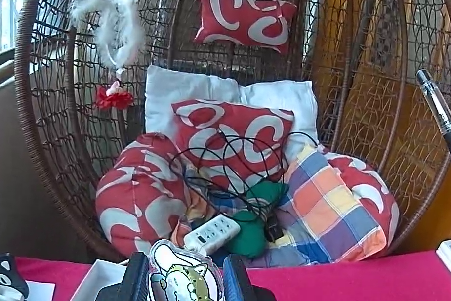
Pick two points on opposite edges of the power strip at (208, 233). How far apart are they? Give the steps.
True size ≈ 5.9 cm
Edge pixels: (203, 224), (218, 249)
Size in the image = √((218 - 203)² + (249 - 224)²) = 29 px
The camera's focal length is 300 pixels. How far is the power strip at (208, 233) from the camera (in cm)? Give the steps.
Distance from the camera = focal length × true size / size in the image = 300 × 5.9 / 29 = 61.0 cm
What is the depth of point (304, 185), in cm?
77.3
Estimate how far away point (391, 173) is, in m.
0.707
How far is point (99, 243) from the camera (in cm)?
52.7
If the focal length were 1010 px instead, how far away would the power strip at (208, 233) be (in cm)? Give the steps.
Distance from the camera = focal length × true size / size in the image = 1010 × 5.9 / 29 = 205.5 cm
